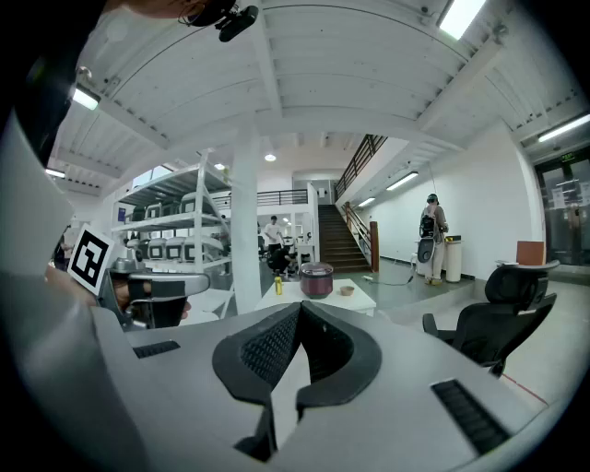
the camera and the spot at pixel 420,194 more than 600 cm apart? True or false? False.
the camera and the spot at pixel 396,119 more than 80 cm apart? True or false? True.
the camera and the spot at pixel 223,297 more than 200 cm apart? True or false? False.
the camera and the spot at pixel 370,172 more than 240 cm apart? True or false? True.
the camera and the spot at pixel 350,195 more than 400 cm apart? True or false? True.
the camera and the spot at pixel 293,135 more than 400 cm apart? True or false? True.
